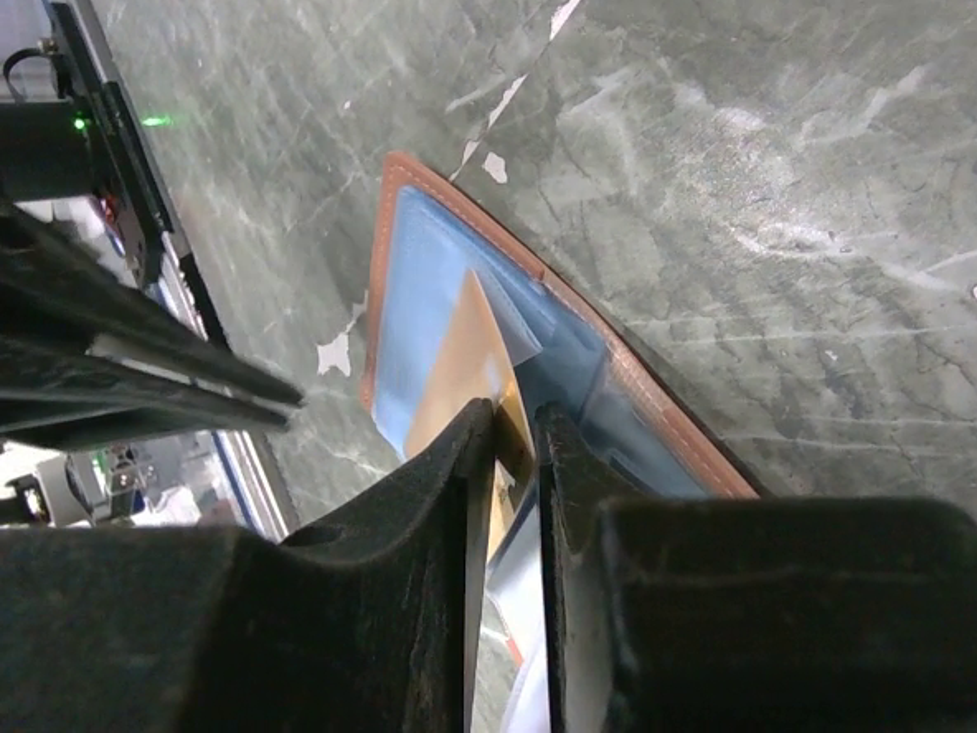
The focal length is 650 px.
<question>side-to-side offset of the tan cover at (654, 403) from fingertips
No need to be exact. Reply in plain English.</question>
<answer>1 inch right to line up with the tan cover at (654, 403).</answer>
